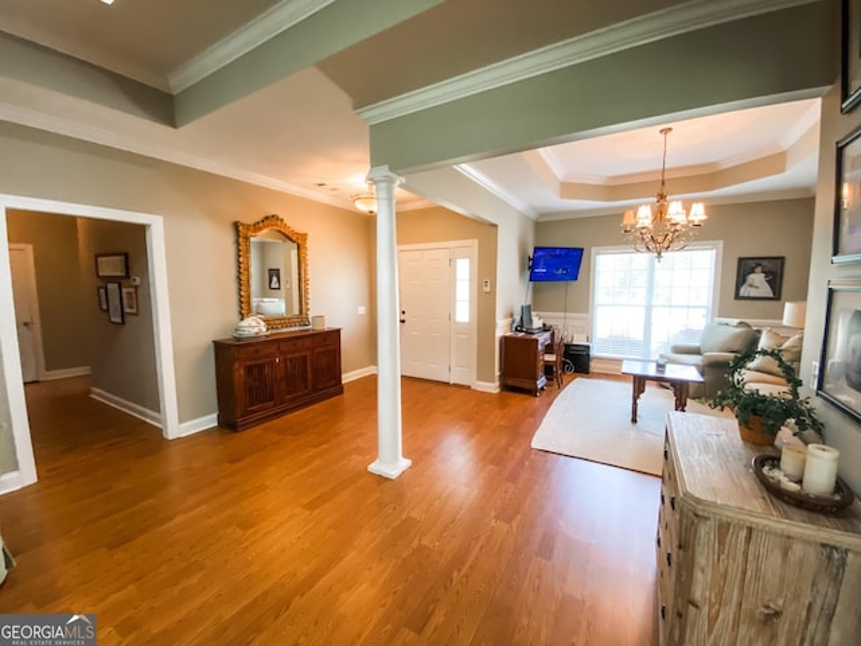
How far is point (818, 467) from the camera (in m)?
1.086
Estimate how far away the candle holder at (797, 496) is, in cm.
107.5
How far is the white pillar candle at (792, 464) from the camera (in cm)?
118.3
